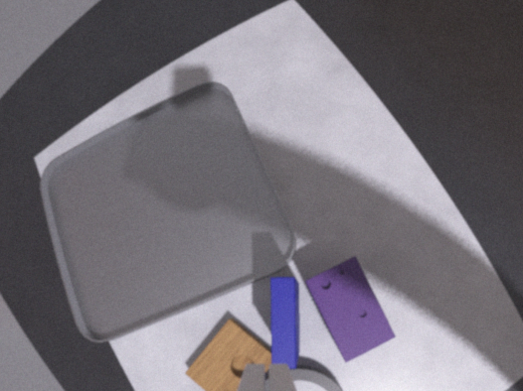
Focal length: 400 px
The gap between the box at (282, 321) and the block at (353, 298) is 0.7 cm.
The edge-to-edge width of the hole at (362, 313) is 0.7 cm.
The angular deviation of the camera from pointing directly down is 17 deg.
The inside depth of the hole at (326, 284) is 0.6 cm.
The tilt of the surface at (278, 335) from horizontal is 0 deg.
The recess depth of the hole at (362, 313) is 0.3 cm.
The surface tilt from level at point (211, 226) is 0 deg.
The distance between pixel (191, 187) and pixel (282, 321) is 20.0 cm.
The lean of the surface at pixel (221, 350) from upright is 90 deg.
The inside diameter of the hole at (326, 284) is 0.9 cm.
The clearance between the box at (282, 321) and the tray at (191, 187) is 1.2 cm.
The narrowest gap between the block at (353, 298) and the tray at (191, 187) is 2.6 cm.
